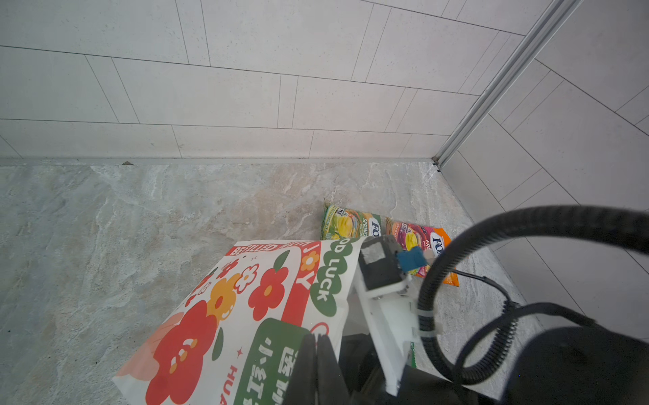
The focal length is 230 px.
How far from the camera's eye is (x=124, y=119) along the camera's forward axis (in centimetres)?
47.3

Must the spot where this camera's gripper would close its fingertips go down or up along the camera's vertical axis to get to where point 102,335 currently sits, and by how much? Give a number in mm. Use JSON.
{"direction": "down", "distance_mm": 115}

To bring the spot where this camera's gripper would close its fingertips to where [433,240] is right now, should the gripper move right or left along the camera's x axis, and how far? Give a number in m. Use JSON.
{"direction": "right", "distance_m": 0.279}

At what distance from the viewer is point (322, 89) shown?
519 mm

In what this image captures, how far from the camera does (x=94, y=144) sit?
1.632 ft

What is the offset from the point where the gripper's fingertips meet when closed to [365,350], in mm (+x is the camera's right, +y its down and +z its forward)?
(40, 43, 75)

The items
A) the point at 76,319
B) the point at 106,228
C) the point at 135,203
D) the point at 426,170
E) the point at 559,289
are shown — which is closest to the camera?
the point at 76,319

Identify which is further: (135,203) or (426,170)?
(426,170)

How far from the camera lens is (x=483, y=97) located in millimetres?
619

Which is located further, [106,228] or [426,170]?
[426,170]

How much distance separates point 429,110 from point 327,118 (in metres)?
0.295

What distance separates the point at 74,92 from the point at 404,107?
709 mm

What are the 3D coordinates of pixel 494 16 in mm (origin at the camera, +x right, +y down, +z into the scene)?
(378, -390, 472)

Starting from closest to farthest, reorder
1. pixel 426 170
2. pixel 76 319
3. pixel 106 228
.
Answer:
1. pixel 76 319
2. pixel 106 228
3. pixel 426 170

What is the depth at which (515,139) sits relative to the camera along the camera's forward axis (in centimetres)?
57.3

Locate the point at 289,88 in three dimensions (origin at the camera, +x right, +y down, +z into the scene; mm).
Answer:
(-54, -264, 501)

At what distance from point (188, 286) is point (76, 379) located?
16.6 cm

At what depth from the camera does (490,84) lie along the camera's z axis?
1.965ft

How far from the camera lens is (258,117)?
538 mm

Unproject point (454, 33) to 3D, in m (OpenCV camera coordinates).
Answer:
(0.301, -0.365, 0.482)

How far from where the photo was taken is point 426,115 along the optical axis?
2.087 ft

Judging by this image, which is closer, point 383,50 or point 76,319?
point 76,319

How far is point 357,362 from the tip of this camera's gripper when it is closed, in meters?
0.087

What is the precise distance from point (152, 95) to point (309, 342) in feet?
1.819

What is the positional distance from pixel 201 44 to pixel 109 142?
0.303 metres

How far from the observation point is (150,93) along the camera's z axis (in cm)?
44.7

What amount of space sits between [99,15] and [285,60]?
0.957ft
